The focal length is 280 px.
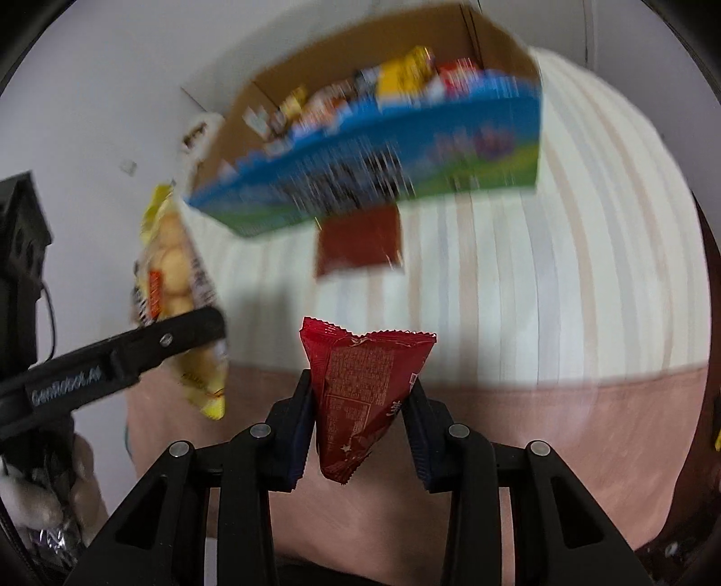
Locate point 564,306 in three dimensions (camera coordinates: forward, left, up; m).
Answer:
(0.167, -0.157, 0.000)

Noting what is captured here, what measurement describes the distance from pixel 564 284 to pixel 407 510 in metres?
0.23

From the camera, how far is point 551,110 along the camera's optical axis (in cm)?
19.4

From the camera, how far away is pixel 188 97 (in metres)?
1.19

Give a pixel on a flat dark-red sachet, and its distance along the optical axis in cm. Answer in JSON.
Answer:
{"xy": [361, 244], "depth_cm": 26.8}

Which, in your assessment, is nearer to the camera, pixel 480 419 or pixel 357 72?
pixel 480 419

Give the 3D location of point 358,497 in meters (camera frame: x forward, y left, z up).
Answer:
(0.209, -0.001, -0.175)

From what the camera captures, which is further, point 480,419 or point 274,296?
point 274,296

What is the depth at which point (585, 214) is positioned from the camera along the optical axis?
16.5 centimetres

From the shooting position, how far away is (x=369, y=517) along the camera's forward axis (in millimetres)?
200

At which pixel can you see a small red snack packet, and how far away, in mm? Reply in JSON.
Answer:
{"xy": [361, 388], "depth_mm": 93}

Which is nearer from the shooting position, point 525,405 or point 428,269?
point 525,405

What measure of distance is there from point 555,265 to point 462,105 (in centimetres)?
13.8

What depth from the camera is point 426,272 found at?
233mm

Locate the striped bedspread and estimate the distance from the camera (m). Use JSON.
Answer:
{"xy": [563, 280], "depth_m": 0.170}

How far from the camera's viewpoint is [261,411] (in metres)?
0.27

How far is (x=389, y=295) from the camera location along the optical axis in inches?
9.65

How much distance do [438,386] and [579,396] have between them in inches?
4.55

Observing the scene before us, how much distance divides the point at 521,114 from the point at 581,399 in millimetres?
210

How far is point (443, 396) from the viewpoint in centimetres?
20.1
